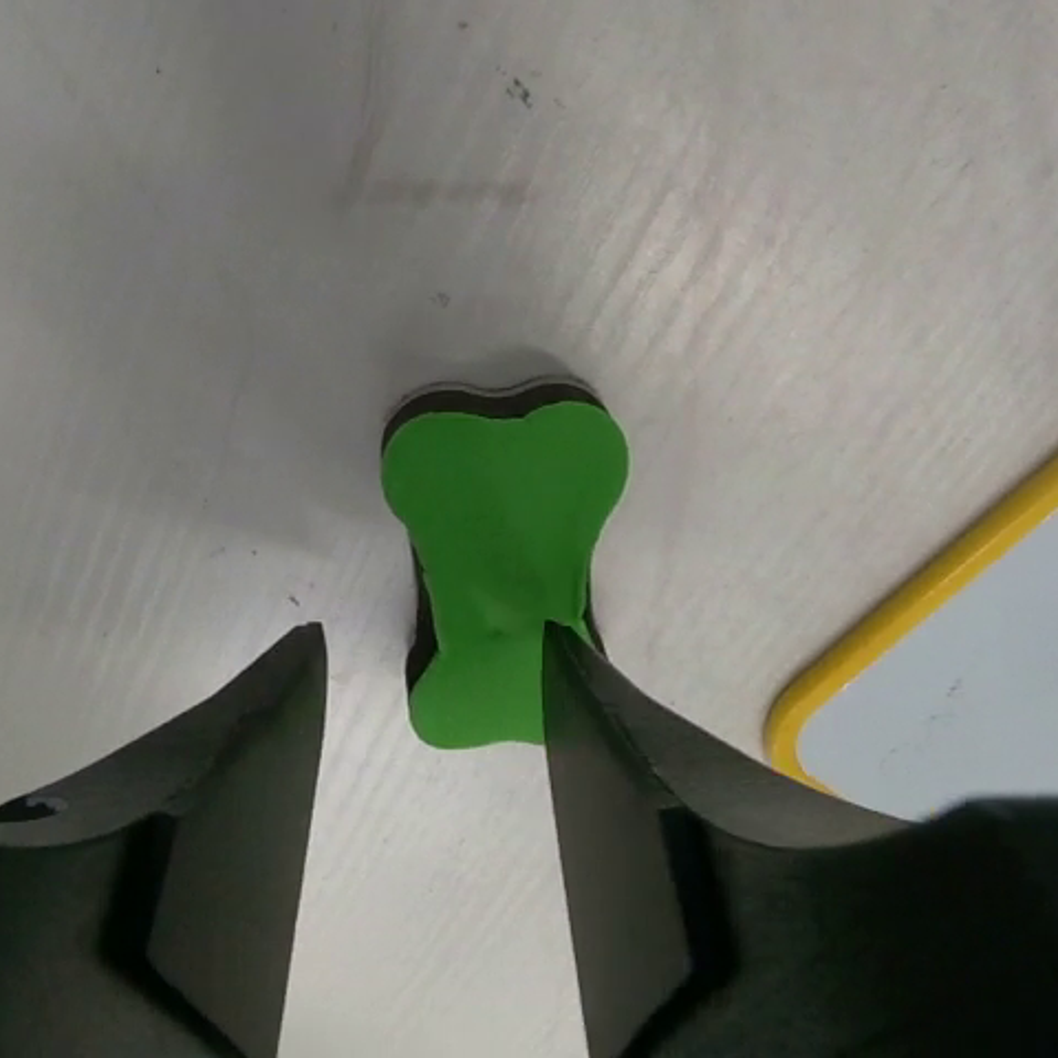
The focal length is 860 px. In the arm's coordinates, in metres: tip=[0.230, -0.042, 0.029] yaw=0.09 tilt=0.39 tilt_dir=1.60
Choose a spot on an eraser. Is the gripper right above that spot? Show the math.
Eraser: at (503, 541)
Where the gripper would land: (423, 625)
Gap right in the image ≈ 0.014 m
Gap up in the image ≈ 0.019 m
Image right, in the arm's axes = (cos(yaw), sin(yaw)) = (cos(0.09), sin(0.09)) = (0.996, 0.090)
Image up, in the arm's axes = (-sin(yaw), cos(yaw)) = (-0.090, 0.996)
Move = gap right × image right + gap up × image up = 0.014 × (0.996, 0.090) + 0.019 × (-0.090, 0.996) = (0.012, 0.020) m
Goal = tip + move = (0.230, -0.042) + (0.012, 0.020) = (0.242, -0.022) m
Distance to move = √(0.012² + 0.020²) = 0.023 m
Lined up (within 0.02 m)? 0.023 ≥ 0.02, so no
